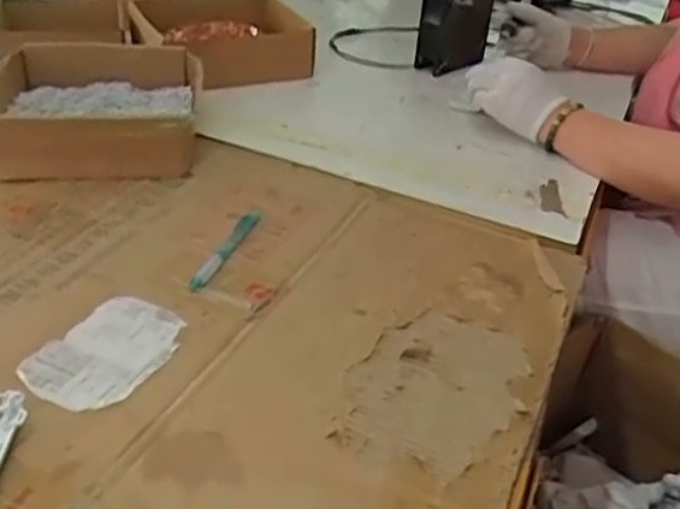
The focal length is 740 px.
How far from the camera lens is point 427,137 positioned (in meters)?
0.848

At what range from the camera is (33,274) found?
0.616 metres

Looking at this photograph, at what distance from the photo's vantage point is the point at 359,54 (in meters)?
1.047

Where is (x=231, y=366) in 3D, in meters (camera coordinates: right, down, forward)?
(-0.079, 0.082, 0.543)

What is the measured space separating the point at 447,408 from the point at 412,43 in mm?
652

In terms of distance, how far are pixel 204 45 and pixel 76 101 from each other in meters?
0.198

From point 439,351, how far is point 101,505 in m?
0.273

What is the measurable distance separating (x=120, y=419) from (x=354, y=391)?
0.163m

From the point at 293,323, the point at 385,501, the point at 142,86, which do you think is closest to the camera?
the point at 385,501

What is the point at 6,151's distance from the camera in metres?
0.716

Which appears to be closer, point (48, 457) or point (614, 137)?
point (48, 457)

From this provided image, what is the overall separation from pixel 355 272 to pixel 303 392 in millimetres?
149

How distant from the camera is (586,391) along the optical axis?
897 mm

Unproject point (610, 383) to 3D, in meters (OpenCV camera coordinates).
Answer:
(0.316, 0.150, 0.857)

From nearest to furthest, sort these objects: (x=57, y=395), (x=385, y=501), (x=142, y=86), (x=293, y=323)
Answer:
1. (x=385, y=501)
2. (x=57, y=395)
3. (x=293, y=323)
4. (x=142, y=86)

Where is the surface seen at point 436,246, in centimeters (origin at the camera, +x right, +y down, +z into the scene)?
(9.2, -0.8, 70.7)

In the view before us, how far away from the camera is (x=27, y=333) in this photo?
1.876 feet

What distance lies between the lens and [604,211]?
2.832 ft

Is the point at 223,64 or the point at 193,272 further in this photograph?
the point at 223,64

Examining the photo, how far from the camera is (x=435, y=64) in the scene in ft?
3.282

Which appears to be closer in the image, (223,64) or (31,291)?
(31,291)

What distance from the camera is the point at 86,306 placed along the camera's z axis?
0.610 m

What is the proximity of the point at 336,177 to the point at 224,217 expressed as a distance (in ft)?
0.438
